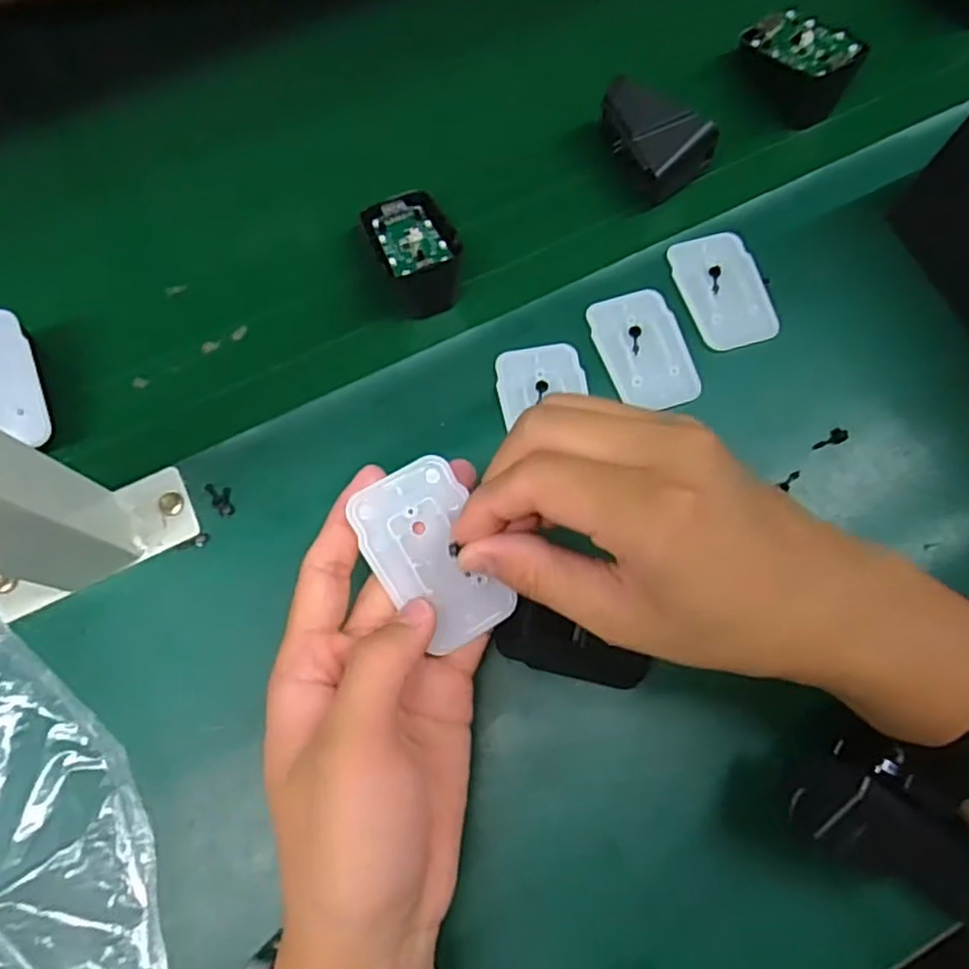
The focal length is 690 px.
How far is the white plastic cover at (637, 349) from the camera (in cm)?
36.5
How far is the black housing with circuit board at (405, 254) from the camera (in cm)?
38.3
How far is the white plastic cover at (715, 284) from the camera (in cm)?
37.6
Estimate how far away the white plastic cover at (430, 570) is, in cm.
26.1
